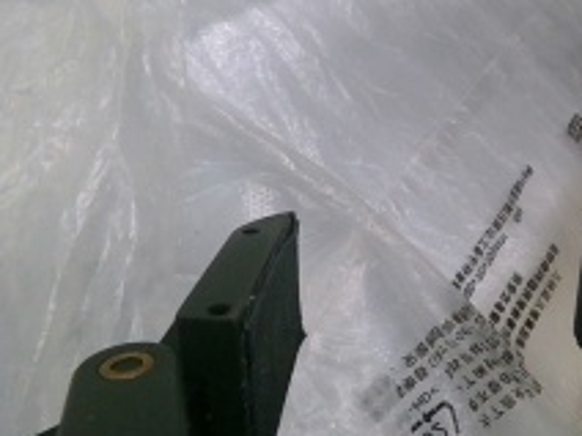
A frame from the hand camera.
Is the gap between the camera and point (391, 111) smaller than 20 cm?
Yes.
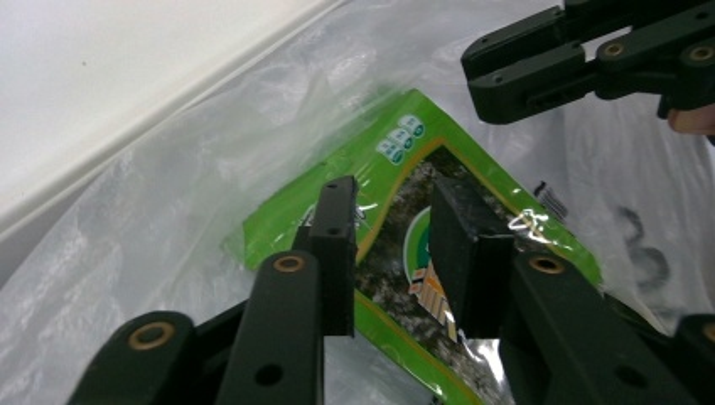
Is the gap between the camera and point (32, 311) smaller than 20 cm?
Yes.
